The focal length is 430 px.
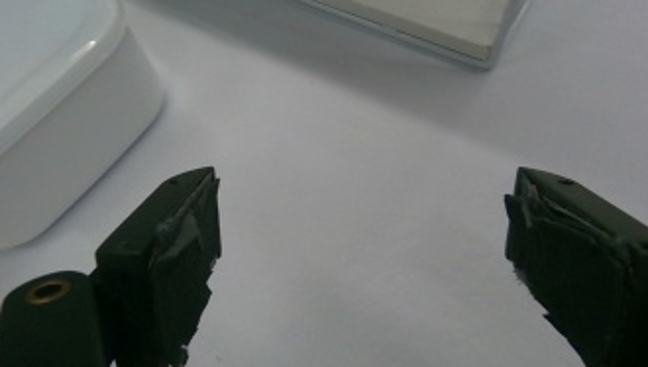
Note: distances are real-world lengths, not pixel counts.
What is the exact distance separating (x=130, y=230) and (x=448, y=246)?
5.68 inches

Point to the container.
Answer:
[0, 53]

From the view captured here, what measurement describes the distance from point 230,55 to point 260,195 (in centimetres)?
9.3

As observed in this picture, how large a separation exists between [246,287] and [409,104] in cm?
12.1

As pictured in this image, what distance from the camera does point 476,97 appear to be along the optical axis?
0.718 feet

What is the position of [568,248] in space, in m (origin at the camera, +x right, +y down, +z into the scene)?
(0.045, 0.012, 0.078)

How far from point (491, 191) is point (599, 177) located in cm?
5.0

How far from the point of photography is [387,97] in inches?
8.79

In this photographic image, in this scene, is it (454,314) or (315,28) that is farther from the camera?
(315,28)

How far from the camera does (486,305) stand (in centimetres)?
17.4

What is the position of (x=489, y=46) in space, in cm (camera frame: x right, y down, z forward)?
(8.4, -7.0, 21.3)

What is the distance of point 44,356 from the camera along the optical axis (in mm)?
54

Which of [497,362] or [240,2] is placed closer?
[497,362]

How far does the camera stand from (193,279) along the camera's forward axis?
8.0 cm

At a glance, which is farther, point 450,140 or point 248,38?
point 248,38

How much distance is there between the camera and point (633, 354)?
0.07 m

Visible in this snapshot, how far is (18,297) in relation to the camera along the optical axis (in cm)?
6.5

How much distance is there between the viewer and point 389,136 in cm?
21.3
